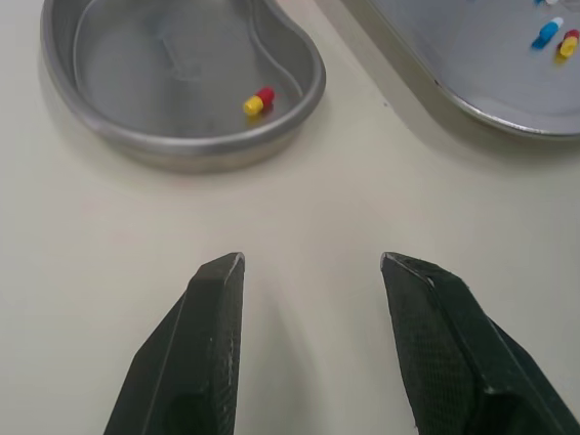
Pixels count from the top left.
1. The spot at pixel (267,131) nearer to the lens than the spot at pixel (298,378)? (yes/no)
No.
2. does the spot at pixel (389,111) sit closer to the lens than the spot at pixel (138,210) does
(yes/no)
No.
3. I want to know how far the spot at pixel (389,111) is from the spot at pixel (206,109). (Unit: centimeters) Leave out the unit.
8.4
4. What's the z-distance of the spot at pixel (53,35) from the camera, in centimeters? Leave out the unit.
18.5
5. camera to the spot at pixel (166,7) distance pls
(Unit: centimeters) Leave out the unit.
22.1
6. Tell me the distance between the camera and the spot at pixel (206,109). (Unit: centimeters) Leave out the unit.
18.2
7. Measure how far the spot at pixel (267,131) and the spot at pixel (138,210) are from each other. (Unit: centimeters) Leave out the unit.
5.8
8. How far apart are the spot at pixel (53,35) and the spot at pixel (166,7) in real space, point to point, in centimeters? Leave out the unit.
6.3
